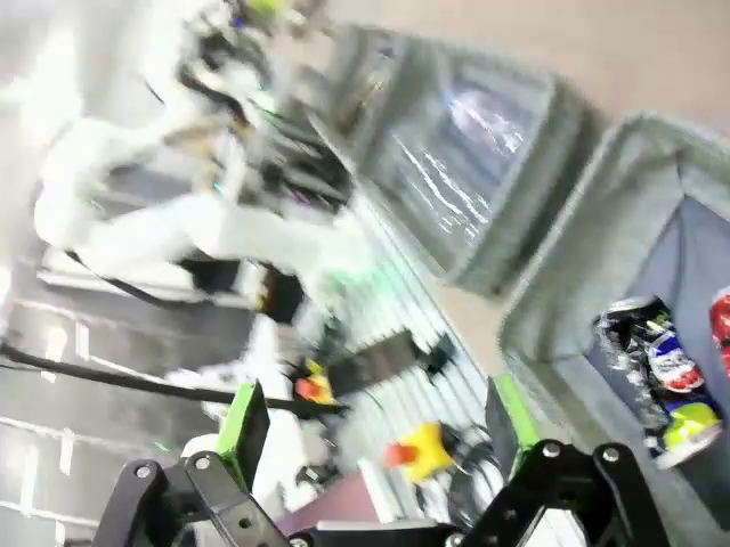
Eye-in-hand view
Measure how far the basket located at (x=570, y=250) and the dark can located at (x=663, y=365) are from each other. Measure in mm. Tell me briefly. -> I'd say 117 mm.
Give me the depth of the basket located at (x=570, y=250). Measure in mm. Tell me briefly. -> Somewhere near 300 mm.
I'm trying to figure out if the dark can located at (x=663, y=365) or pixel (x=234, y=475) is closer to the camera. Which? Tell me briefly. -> I'd say pixel (x=234, y=475).
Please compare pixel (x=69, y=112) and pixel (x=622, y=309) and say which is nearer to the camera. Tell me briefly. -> Pixel (x=622, y=309).
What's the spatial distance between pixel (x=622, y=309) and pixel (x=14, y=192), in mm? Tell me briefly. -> They're about 3606 mm apart.
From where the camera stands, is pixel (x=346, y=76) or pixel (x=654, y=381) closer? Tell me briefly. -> Pretty sure it's pixel (x=654, y=381).
